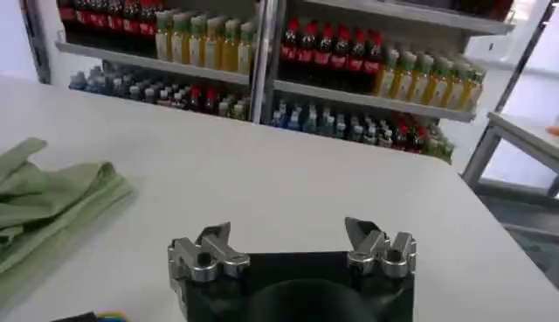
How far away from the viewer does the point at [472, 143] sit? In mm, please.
1742 millimeters
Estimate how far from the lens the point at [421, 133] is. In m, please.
1.327 meters
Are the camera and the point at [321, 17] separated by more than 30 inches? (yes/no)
yes
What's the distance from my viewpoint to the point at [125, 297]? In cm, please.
23.9 centimeters
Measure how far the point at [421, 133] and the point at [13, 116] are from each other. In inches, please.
54.4 inches
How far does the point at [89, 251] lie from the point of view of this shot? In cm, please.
27.1 centimeters
